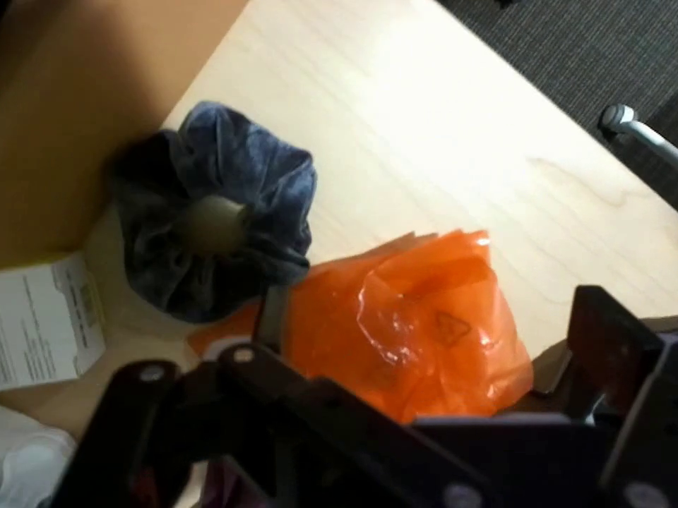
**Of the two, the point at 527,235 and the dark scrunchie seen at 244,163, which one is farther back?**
the point at 527,235

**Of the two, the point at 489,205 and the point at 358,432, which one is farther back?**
the point at 489,205

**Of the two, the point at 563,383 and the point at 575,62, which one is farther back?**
the point at 575,62

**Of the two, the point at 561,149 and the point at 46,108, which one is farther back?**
the point at 561,149

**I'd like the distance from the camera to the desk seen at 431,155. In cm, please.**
24.7 centimetres

